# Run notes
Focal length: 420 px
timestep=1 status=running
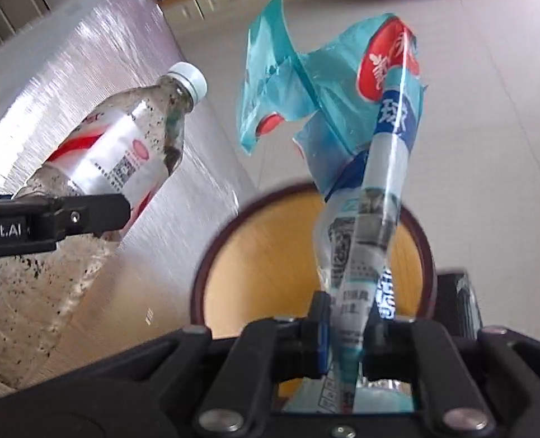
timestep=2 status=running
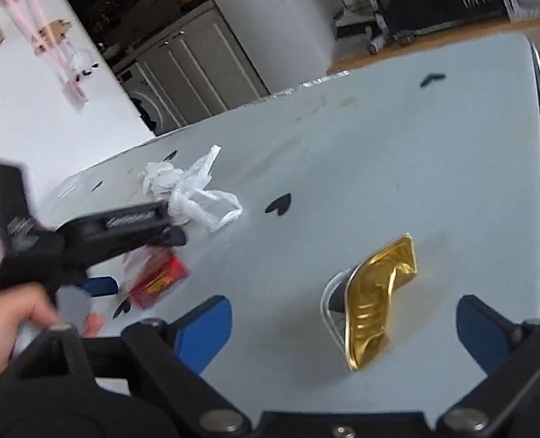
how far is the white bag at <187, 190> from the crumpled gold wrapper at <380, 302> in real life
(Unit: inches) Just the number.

9.4

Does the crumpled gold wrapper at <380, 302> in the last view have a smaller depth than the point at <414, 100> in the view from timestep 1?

nope

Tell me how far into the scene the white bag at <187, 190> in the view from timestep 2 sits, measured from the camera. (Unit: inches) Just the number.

14.8

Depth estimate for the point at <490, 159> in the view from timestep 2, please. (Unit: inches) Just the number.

9.1

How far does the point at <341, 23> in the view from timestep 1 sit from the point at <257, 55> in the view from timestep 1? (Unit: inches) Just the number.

64.9

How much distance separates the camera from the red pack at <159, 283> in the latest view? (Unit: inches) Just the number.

13.2

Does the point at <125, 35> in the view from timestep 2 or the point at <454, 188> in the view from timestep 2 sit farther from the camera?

point at <125, 35> in the view from timestep 2

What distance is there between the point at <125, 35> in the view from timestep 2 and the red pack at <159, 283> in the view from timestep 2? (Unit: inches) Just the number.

131.4

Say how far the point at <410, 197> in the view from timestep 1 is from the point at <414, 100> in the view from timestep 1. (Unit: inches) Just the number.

36.2

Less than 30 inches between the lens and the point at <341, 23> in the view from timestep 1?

nope

